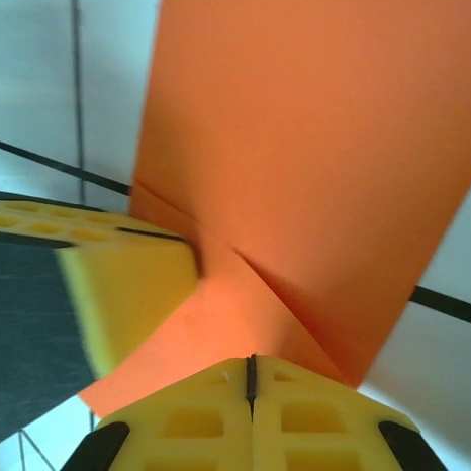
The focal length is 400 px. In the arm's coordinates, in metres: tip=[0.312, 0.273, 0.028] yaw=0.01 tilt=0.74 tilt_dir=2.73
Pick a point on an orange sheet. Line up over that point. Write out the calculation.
Orange sheet: pixel (322, 121)
Spot straight below the gripper: (295, 351)
Offset right in the image ≈ 0.009 m
Offset up in the image ≈ 0.058 m
Image right, in the arm's axes = (cos(yaw), sin(yaw)) = (cos(0.01), sin(0.01)) = (1.000, 0.010)
Image up, in the arm's axes = (-sin(yaw), cos(yaw)) = (-0.010, 1.000)
Move = offset right × image right + offset up × image up = 0.009 × (1.000, 0.010) + 0.058 × (-0.010, 1.000) = (0.008, 0.058) m
New position = tip + move = (0.312, 0.273) + (0.008, 0.058) = (0.320, 0.331) m
Length of the move = √(0.008² + 0.058²) = 0.059 m
Lined up before the move (within 0.02 m)? 0.059 ≥ 0.02, so no
